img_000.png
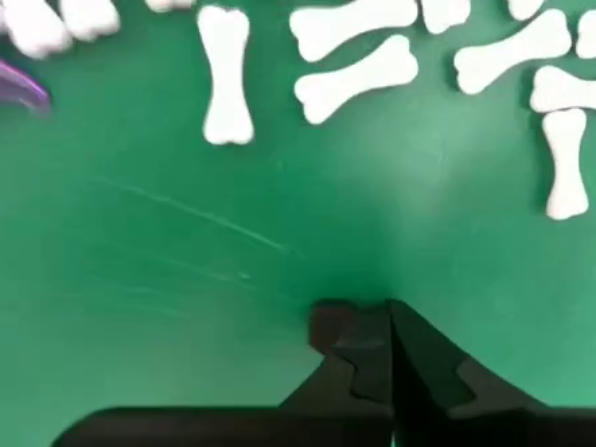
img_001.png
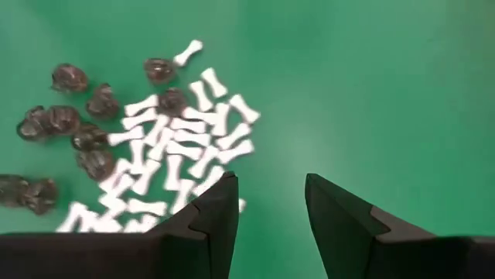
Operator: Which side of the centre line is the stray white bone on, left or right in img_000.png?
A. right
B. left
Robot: A.
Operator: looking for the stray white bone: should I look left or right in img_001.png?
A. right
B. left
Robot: B.
